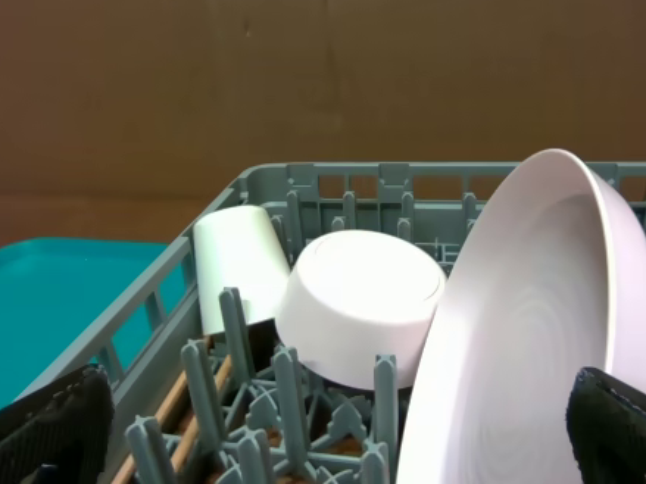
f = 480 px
lateral correction for the plate at pixel column 549, row 324: right
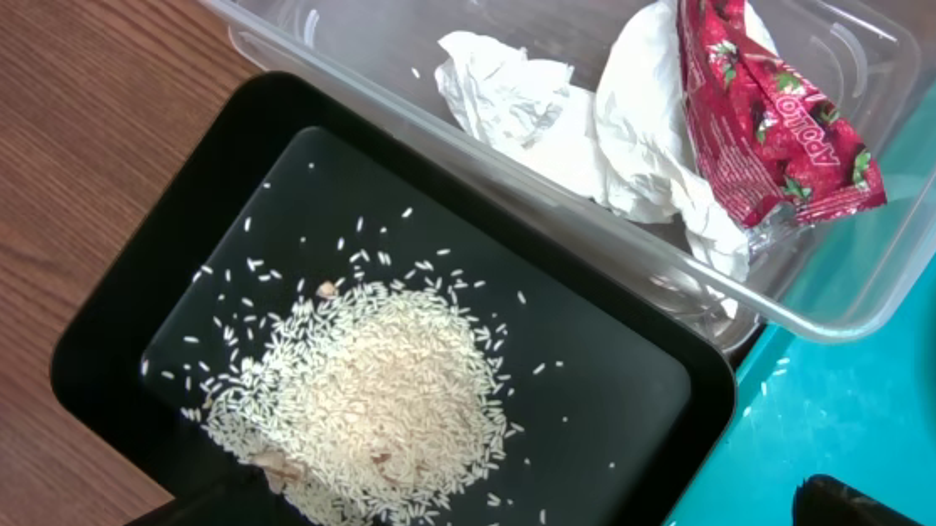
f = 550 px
lateral correction for the teal serving tray at pixel column 871, row 404: right
